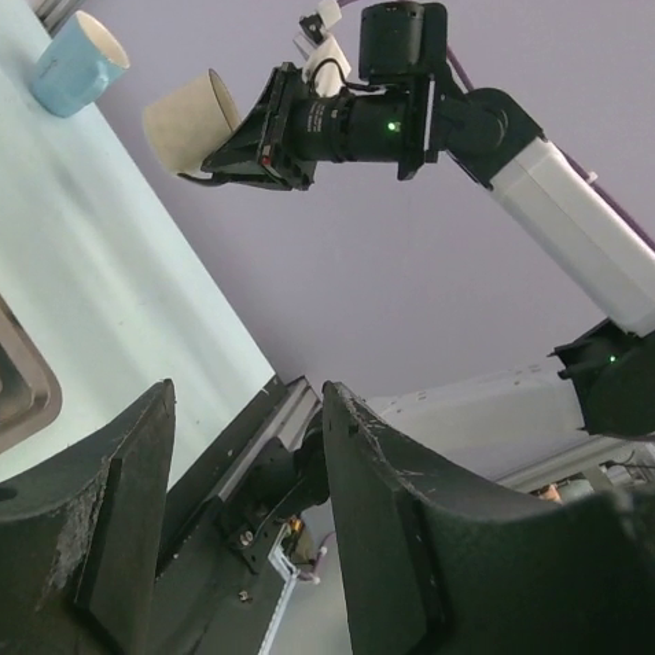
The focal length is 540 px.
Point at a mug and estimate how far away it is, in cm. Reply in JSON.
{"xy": [85, 58], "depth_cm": 64.1}
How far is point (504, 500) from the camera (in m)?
0.068
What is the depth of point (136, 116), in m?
0.869
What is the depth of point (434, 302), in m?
0.807
